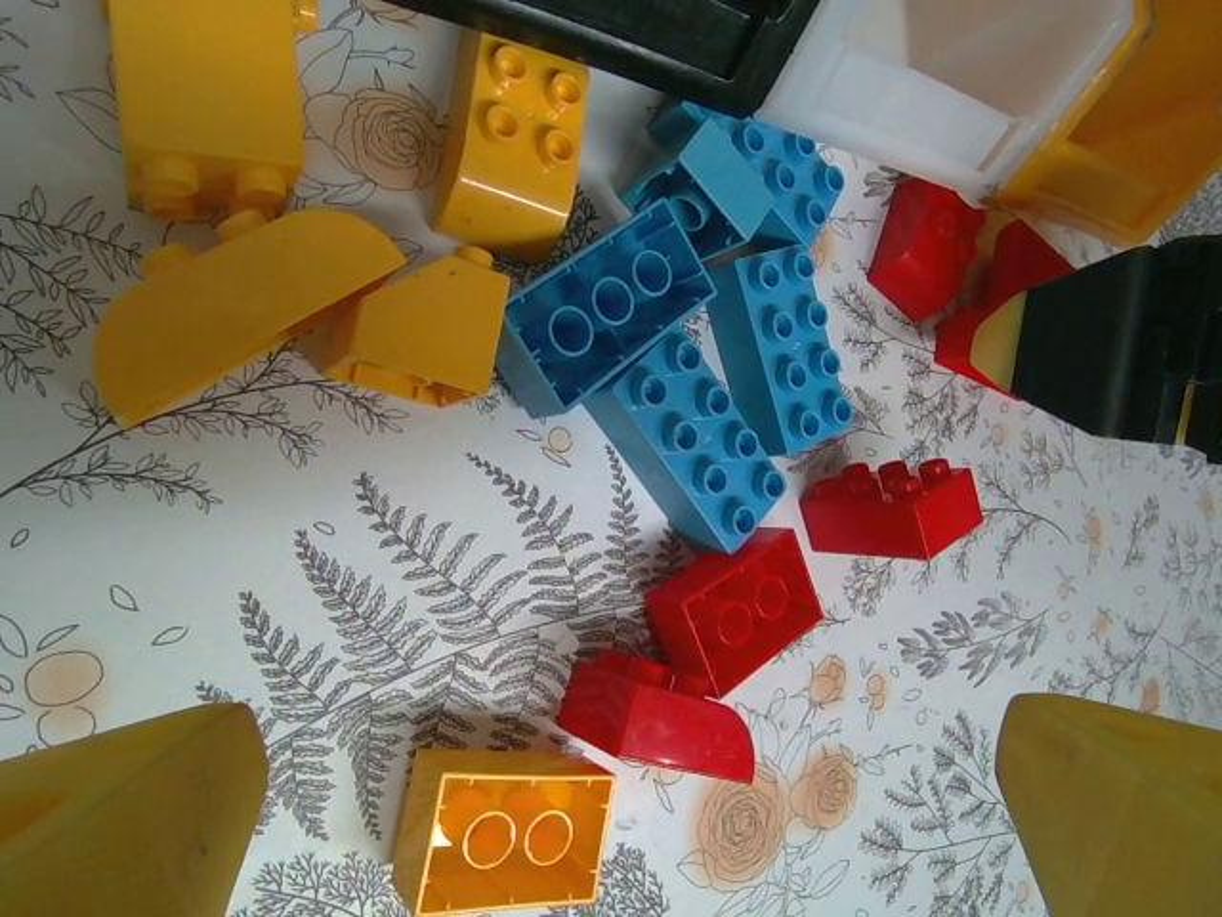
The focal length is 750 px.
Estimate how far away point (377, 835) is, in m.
0.18
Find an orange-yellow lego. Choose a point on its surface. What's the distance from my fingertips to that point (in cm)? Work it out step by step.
Where the fingertips would meet: pixel (631, 732), depth: about 9.4 cm
Orange-yellow lego: pixel (506, 186), depth: about 18.8 cm
Ahead = object depth - fingertip depth = 18.8 - 9.4 = 9.4 cm
Right of the fingertips: about -3.0 cm
Down from the fingertips: about -10.4 cm
Straight-line distance = sqrt(ahead^2 + right^2 + down^2) = sqrt(9.4^2 + (-3.0)^2 + (-10.4)^2) = 14.3 cm
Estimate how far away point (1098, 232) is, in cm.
33.3
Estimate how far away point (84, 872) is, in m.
0.07
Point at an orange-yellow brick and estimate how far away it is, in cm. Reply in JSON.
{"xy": [205, 71], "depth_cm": 14.2}
